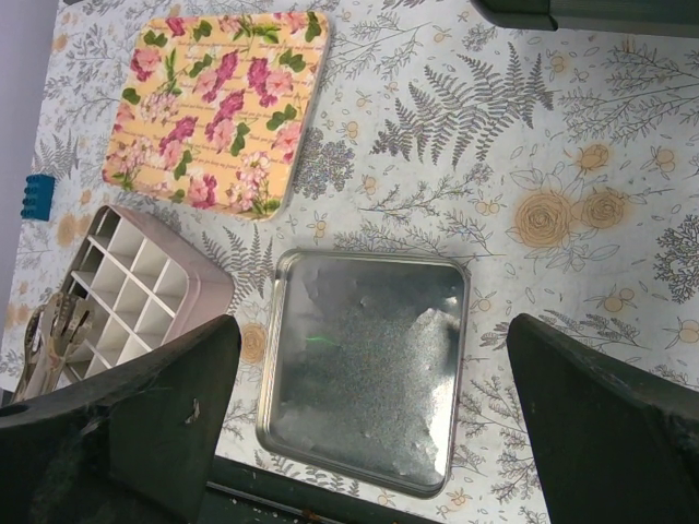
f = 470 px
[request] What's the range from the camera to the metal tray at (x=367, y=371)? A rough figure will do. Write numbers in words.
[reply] forty centimetres
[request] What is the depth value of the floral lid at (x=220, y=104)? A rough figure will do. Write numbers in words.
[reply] fifty-three centimetres
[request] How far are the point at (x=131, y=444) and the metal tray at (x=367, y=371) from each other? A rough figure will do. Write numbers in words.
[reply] thirty-two centimetres
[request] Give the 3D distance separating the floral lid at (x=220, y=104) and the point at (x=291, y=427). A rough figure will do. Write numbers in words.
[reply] thirty-five centimetres
